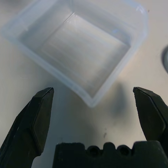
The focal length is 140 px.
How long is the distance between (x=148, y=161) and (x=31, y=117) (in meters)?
0.068

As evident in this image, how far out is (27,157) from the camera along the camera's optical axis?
0.258 ft

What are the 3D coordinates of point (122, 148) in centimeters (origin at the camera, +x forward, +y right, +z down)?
(6.2, 1.7, 2.9)

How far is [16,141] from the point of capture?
0.233 feet

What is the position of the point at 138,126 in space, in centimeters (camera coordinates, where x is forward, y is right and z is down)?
(13.8, 5.5, 4.3)

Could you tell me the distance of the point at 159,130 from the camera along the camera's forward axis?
3.21 inches

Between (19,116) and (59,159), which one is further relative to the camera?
(19,116)

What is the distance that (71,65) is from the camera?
0.527 feet

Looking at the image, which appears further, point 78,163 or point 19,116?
point 19,116

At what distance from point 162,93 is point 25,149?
5.56 inches

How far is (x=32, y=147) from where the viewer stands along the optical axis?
0.279 feet

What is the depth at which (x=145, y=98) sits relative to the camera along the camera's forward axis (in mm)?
101

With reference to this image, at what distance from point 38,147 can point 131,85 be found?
0.113 m

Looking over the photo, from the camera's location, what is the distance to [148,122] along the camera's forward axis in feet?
0.314

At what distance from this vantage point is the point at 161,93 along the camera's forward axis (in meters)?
0.149

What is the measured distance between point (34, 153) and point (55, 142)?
5.2cm

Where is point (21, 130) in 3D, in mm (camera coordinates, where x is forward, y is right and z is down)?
(77, -36, 27)

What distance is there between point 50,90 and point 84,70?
0.171ft

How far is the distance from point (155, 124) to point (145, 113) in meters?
0.015

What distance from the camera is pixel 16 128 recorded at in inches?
3.10
